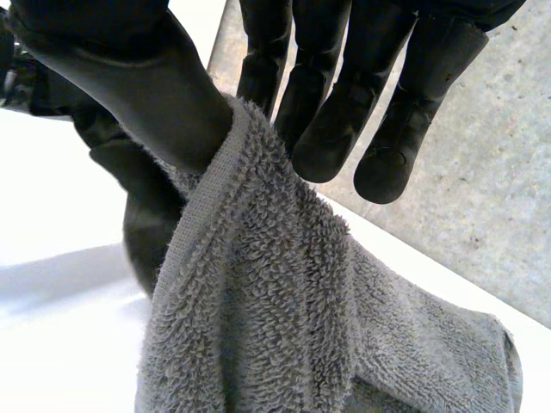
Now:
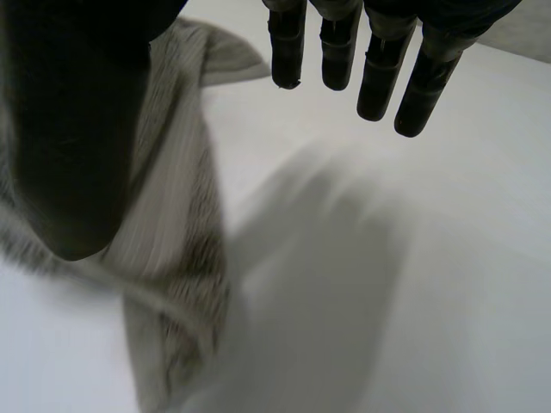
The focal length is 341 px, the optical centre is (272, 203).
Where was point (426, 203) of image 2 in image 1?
out of view
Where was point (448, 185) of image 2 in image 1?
out of view
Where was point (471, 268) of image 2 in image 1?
out of view
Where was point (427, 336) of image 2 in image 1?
out of view
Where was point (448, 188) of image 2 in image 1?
out of view
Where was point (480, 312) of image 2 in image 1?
out of view
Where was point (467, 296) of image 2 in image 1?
out of view
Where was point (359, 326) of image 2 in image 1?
out of view
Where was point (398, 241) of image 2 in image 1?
out of view
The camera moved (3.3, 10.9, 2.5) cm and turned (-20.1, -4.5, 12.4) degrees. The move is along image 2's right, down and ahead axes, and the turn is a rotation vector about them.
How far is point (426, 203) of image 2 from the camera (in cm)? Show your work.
Match in image 1: out of view, so can't triangulate
Depth ~ 34.1 cm
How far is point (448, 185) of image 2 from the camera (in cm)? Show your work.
Match in image 1: out of view, so can't triangulate
Depth ~ 35.8 cm
